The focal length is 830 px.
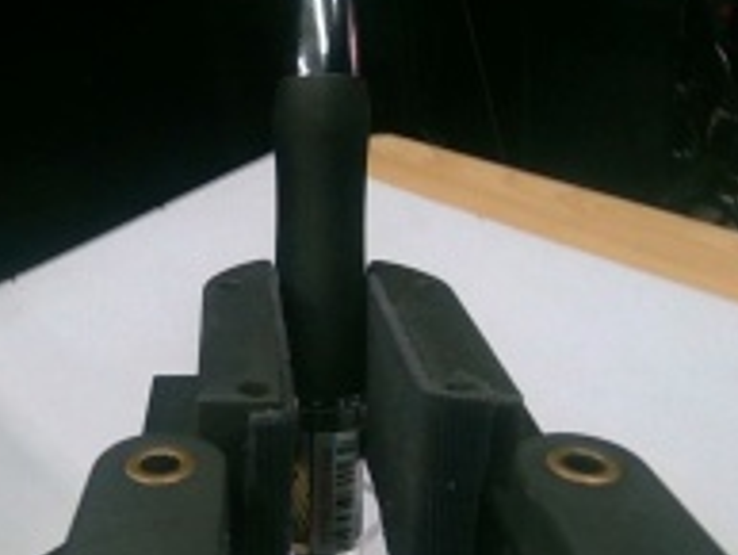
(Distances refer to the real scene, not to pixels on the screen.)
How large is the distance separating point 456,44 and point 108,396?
126.1 cm

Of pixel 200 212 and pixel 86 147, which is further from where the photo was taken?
pixel 86 147

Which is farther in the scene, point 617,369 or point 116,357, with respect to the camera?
point 116,357

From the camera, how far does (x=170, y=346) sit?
0.457m

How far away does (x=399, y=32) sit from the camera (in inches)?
56.87

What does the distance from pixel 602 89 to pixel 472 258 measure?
1246 mm

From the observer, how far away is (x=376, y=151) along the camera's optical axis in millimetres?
698

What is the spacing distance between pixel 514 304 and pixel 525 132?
4.292ft

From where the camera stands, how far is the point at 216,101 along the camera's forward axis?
1186 millimetres

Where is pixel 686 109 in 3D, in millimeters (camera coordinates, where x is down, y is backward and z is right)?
(-339, -1799, 625)

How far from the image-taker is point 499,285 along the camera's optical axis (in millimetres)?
487

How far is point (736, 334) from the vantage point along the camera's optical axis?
1.428 feet

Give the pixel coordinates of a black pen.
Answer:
(323, 231)

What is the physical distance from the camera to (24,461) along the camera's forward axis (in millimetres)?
383

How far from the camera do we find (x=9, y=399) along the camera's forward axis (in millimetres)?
423

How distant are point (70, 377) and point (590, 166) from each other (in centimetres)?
144.8

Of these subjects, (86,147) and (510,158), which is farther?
(510,158)

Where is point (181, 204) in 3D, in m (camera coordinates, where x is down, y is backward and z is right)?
(-0.054, -0.610, -0.141)
